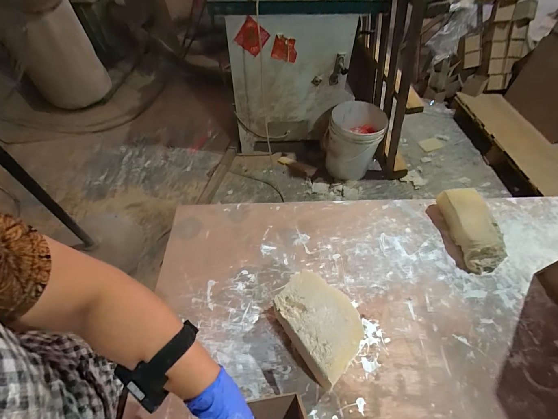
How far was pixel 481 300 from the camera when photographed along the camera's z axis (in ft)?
1.682

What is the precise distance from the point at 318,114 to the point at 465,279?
1276 millimetres

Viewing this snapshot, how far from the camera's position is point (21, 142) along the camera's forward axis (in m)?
1.966

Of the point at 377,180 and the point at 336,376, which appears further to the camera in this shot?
the point at 377,180

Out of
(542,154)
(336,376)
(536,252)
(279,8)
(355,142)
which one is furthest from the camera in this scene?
(542,154)

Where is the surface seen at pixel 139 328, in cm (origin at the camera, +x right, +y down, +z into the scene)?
(-15.0, 12.7, 29.0)

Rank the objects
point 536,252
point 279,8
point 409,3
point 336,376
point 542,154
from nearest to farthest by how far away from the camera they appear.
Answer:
point 336,376, point 536,252, point 409,3, point 279,8, point 542,154

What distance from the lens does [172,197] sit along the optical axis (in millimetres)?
1556

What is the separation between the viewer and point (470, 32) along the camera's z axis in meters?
1.992

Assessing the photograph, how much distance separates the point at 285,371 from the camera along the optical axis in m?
0.436

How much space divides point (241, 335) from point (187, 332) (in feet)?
0.580

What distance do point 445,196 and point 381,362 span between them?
38.6 centimetres

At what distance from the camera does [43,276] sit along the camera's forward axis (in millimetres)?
231

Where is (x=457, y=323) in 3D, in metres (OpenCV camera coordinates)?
(0.320, 0.204, 0.485)

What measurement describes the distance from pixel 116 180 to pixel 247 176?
801 mm

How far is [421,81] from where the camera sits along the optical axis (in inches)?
89.14

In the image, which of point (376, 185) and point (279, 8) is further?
point (376, 185)

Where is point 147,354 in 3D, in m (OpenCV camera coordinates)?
(-0.140, 0.154, 0.287)

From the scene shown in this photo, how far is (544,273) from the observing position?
52.2 centimetres

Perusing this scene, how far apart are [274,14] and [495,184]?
1.563 meters

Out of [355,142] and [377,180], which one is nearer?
[355,142]

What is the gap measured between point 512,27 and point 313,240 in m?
2.387

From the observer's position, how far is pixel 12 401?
0.169 m
